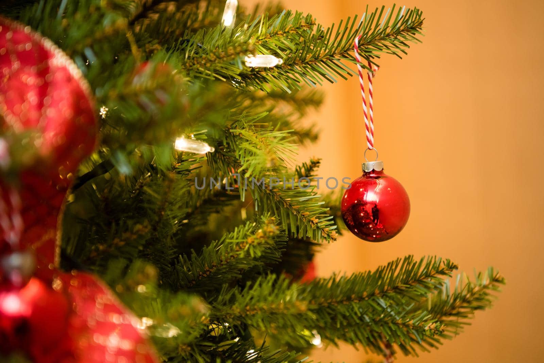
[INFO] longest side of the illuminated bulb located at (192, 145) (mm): 22
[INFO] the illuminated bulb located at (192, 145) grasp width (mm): 7
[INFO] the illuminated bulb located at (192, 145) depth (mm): 236
